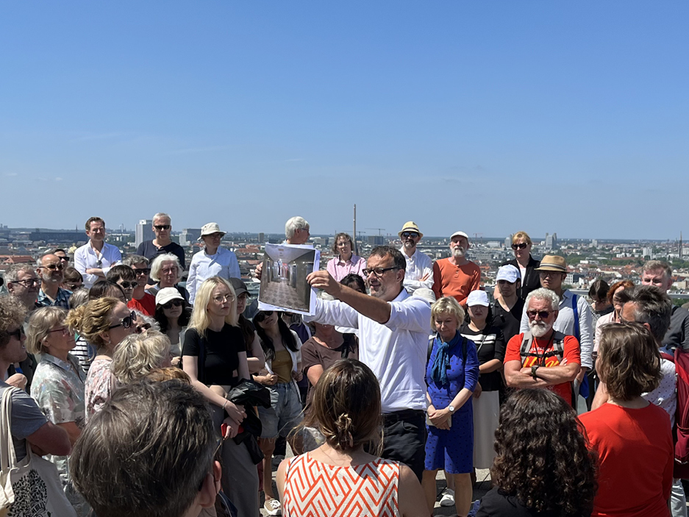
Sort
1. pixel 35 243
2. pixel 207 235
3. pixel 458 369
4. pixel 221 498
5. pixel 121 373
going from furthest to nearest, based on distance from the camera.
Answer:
pixel 35 243
pixel 207 235
pixel 458 369
pixel 121 373
pixel 221 498

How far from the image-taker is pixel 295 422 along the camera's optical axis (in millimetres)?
5284

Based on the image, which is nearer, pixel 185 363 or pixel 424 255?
pixel 185 363

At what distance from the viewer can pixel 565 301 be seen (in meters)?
5.93

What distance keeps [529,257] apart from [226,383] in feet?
15.4

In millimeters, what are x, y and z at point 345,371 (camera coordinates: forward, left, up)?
(2573, -8, -445)

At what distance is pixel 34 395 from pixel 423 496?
7.48 feet

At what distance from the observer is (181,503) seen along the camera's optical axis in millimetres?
1355

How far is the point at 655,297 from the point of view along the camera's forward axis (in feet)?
13.9

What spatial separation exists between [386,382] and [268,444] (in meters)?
1.45

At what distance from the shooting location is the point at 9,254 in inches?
352

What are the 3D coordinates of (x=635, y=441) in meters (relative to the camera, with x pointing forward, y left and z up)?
(2.64, -1.21, -0.76)

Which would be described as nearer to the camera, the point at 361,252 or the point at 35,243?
the point at 361,252

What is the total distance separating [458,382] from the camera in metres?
5.11

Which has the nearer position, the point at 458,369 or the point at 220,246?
the point at 458,369

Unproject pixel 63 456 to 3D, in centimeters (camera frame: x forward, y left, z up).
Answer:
(314, 131, -93)

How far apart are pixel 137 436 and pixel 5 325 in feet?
6.92

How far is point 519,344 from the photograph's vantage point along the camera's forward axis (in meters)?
5.30

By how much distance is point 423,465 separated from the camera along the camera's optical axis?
4.61m

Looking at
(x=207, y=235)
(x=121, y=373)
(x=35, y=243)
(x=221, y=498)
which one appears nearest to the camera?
(x=221, y=498)

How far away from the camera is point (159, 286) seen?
7433 mm

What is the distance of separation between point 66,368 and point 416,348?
6.85 feet

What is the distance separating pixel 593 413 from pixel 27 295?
496 cm
